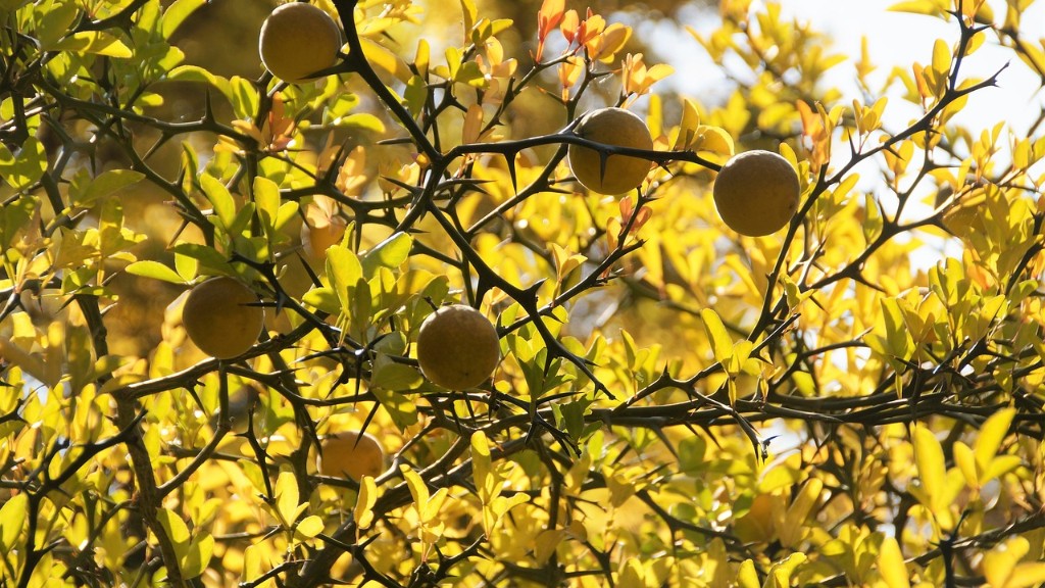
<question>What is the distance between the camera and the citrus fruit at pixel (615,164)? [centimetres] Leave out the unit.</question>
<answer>68.0</answer>
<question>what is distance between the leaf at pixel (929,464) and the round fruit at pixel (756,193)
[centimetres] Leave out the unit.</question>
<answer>15.4</answer>
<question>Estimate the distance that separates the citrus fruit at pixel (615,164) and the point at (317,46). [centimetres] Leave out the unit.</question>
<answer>15.1</answer>
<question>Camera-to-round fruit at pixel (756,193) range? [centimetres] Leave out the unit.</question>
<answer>68.7</answer>
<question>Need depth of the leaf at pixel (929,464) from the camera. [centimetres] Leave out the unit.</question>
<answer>61.4</answer>
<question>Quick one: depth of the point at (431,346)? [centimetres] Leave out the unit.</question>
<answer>62.3</answer>
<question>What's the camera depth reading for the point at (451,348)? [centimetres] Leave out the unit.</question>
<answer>61.8</answer>
